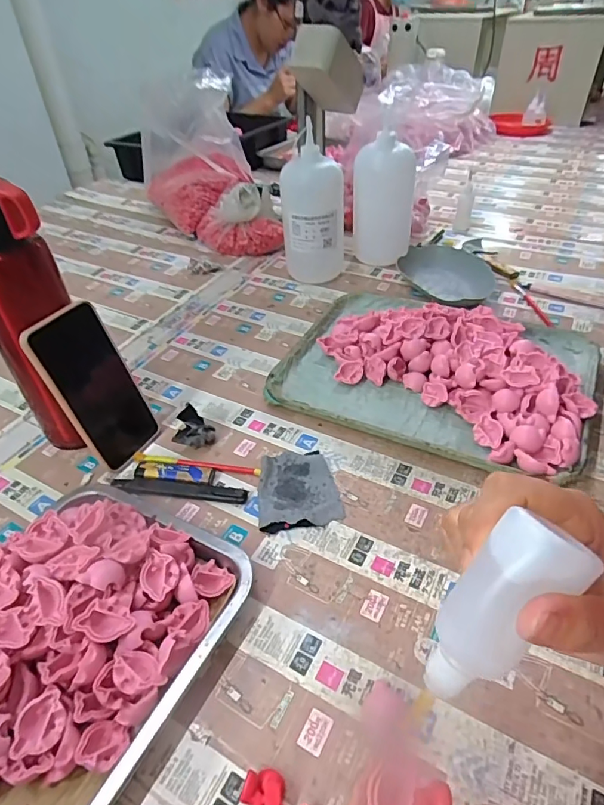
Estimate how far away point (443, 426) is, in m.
0.539
